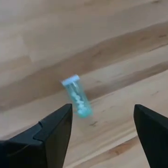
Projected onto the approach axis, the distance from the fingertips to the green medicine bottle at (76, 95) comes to 0.133 metres.
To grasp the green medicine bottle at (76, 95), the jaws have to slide left.
